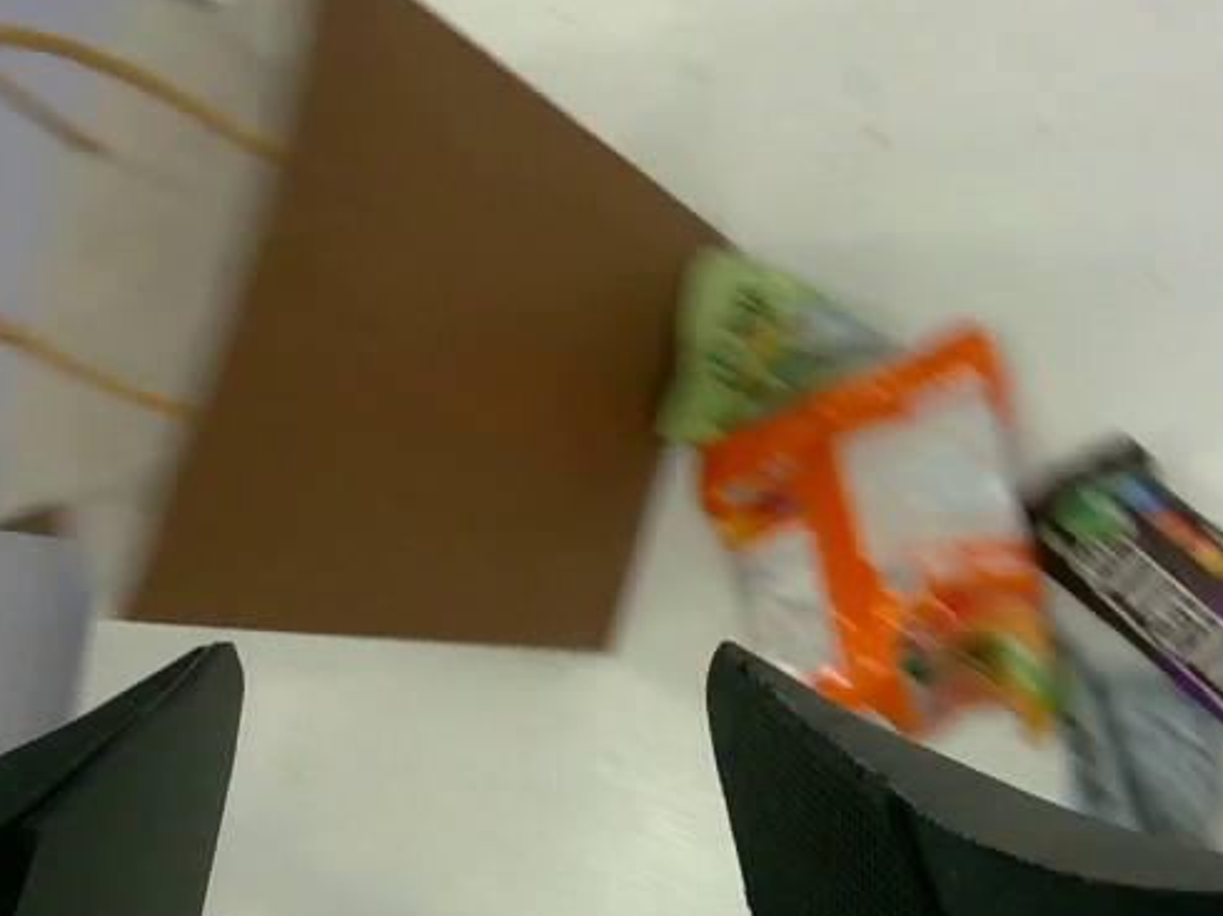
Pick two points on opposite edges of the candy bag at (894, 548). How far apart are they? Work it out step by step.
Physical span ≈ 11.2 cm
Endpoints: (741, 576), (1023, 525)
Span in the image = √((1023 - 741)² + (576 - 525)²) = 287 px
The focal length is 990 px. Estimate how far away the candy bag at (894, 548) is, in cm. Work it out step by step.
Depth = focal length × physical span / span in the image = 990 × 11.2 / 287 = 38.6 cm
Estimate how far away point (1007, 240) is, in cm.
41.4
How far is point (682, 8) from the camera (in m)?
0.533
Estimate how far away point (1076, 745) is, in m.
0.356
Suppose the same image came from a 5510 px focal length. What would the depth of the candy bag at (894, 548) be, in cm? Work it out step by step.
Depth = focal length × physical span / span in the image = 5510 × 11.2 / 287 = 215.0 cm
